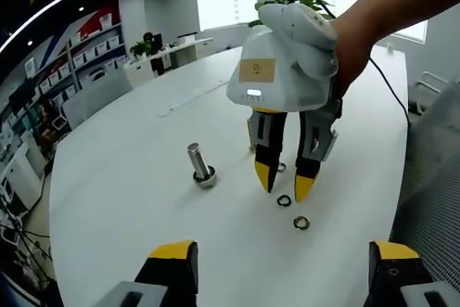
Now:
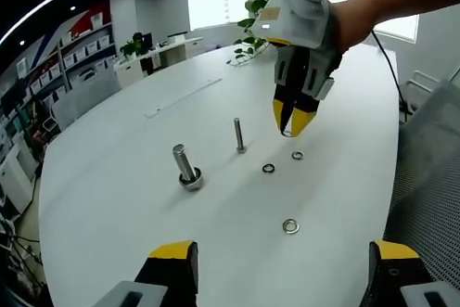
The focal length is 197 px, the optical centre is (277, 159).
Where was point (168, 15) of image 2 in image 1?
[177, 15]
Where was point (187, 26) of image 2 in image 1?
[197, 26]
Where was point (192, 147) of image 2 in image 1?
[205, 146]
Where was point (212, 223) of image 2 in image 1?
[225, 219]
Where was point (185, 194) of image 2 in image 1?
[199, 191]
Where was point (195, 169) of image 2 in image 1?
[209, 167]
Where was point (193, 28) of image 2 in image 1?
[203, 28]
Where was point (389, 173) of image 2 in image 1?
[398, 174]
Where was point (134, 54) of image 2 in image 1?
[145, 54]
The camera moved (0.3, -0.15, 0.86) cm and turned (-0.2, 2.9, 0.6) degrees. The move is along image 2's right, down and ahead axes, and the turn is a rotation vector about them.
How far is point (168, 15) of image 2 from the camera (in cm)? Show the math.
In image 1: (177, 15)
Lens distortion: too large to triangulate
Depth ≈ 322.3 cm
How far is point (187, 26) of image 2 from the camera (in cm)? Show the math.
In image 1: (197, 26)
Lens distortion: too large to triangulate
Depth ≈ 330.1 cm
